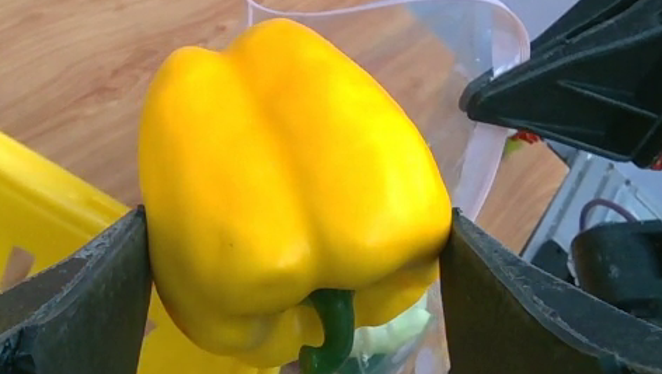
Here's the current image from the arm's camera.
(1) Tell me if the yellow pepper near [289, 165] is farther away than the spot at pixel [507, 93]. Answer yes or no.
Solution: No.
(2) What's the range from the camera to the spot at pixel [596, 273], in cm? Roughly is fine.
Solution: Approximately 49 centimeters.
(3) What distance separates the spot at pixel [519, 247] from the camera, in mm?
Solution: Approximately 638 millimeters.
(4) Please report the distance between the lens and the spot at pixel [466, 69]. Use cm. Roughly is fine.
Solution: Approximately 25 centimeters.
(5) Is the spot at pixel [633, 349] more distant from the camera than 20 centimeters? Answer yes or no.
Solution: No.
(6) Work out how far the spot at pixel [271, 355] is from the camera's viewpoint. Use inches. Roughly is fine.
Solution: Approximately 6 inches.
